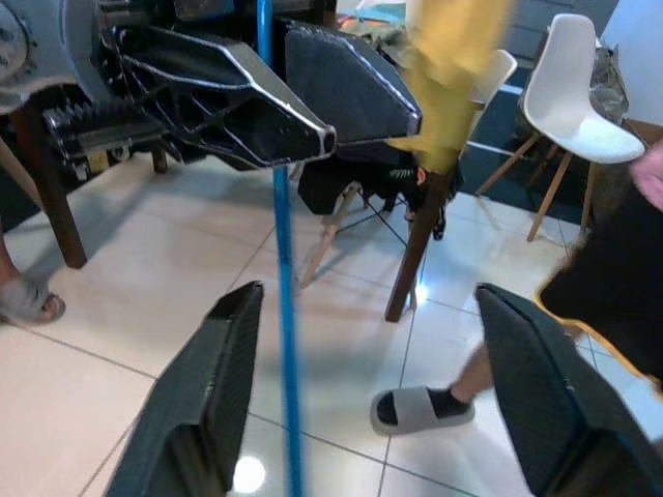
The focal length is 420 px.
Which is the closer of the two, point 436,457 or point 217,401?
point 217,401

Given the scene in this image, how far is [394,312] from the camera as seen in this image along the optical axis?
1.153m

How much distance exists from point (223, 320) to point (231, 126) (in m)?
0.042

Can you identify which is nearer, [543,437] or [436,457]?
[543,437]

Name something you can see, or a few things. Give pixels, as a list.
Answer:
- blue bar (287, 310)

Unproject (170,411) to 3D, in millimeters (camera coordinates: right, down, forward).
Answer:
(-27, 28, 68)

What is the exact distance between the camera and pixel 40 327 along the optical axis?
3.314 feet

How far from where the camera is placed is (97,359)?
0.965 meters

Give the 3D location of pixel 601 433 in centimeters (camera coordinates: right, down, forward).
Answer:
(4.3, 3.0, 6.6)

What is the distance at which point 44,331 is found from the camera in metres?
1.004

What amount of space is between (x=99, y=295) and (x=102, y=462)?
452 mm

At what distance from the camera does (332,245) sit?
1393 mm

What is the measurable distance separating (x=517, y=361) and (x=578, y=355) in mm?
12

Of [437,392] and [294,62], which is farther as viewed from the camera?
[437,392]

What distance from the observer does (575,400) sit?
70 millimetres

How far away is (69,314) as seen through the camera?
3.451 feet

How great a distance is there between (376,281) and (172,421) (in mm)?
1240

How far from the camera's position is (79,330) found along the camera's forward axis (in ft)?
3.342
